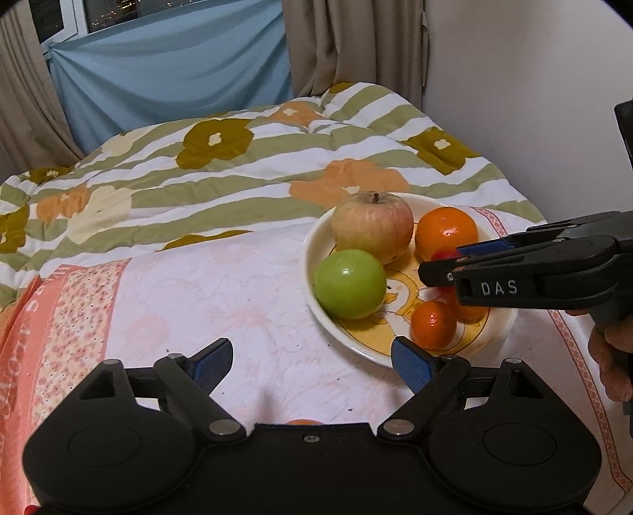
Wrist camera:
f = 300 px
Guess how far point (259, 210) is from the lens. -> The depth is 0.621 metres.
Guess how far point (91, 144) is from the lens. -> The depth is 1.099 metres.
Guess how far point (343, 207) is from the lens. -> The depth is 0.248 metres.
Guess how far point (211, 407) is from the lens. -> The depth is 0.070 metres.
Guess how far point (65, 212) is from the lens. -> The depth is 0.678 metres.
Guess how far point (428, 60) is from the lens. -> The depth is 1.008 metres.
